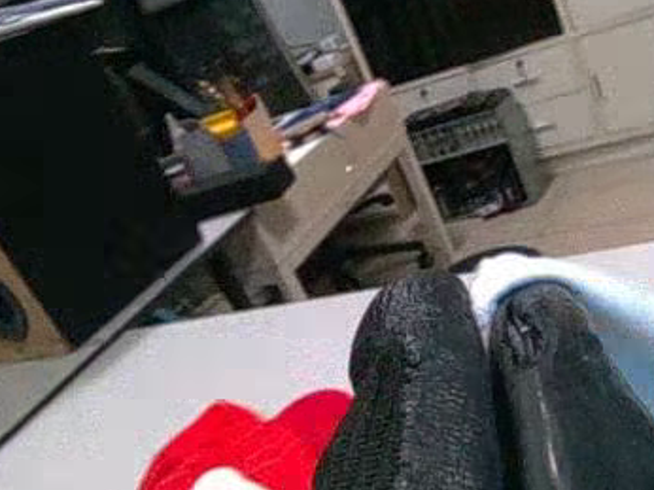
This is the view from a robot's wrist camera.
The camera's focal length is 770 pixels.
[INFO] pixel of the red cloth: x=227, y=456
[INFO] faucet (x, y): Not visible
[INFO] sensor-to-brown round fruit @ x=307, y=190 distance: Not visible
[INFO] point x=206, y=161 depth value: 121.6 cm
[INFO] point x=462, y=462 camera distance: 6.1 cm
